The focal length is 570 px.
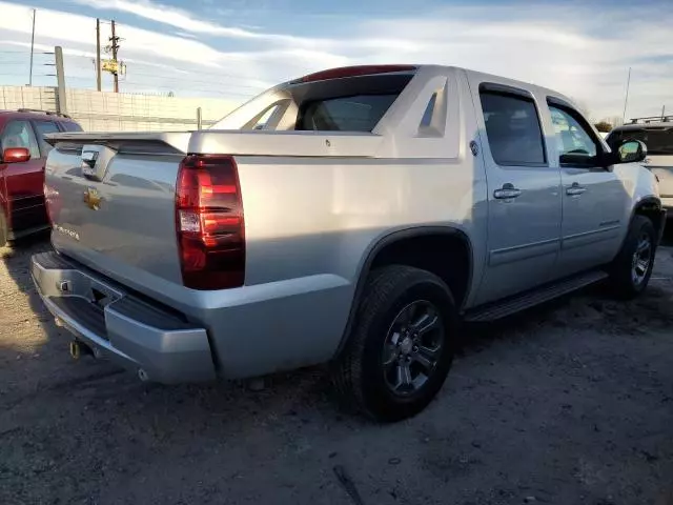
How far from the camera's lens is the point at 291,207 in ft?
7.70

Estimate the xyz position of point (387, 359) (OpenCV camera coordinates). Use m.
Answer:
(0.27, 0.56, 2.94)

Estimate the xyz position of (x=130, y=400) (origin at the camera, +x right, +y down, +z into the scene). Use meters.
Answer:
(-1.17, 0.84, 3.22)

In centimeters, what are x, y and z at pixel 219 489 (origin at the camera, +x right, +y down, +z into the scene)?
(-51, 103, 246)

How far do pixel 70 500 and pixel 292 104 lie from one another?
2934mm

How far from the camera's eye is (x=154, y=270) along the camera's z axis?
2441 mm

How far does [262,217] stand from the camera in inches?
89.1

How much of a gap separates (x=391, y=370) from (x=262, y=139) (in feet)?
4.68

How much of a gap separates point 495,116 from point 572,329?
2.01 metres

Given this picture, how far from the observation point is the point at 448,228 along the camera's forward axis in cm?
306

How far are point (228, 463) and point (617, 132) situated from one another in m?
8.16

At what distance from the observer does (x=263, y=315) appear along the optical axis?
232 centimetres

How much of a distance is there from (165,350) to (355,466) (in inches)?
42.4

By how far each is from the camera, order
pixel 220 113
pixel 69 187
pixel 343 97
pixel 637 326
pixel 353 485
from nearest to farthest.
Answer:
pixel 353 485 < pixel 69 187 < pixel 343 97 < pixel 637 326 < pixel 220 113

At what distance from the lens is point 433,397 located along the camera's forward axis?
321cm

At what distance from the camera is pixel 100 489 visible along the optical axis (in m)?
2.45

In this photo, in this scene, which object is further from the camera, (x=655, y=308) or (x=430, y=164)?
(x=655, y=308)

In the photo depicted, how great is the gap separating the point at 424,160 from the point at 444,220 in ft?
1.12

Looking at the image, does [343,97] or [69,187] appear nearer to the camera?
[69,187]

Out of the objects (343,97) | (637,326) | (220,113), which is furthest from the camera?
(220,113)

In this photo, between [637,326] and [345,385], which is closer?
[345,385]

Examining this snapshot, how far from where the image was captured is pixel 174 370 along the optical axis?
225cm

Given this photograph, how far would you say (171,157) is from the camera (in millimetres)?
2312
